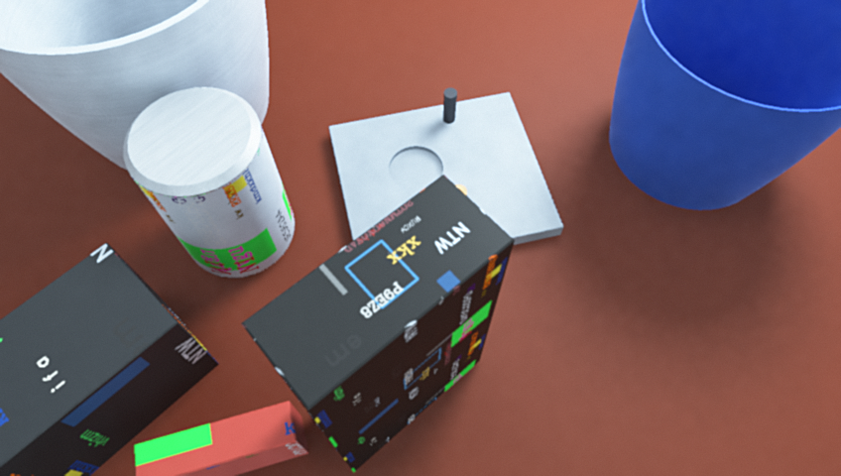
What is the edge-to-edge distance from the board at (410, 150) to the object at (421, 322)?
1.5 in.
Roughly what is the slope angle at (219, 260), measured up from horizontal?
90°.
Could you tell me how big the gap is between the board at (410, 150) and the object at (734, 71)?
2.3 in.
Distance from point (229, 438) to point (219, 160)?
5.8 in.
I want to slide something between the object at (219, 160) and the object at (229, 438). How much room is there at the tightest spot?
3.9 in.
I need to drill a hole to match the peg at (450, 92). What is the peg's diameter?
0.4 in.
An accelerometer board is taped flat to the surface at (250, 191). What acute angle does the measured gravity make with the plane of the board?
0°.
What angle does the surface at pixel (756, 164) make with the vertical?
6°.
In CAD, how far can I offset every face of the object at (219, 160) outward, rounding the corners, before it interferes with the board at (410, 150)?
1.5 in.
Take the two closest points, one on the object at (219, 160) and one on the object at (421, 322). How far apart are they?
3.8 in.
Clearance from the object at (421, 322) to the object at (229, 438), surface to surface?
0.2 in.
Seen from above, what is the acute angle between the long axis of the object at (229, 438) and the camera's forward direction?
74°.
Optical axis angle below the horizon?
62°.
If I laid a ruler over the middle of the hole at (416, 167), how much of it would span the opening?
1.6 in.
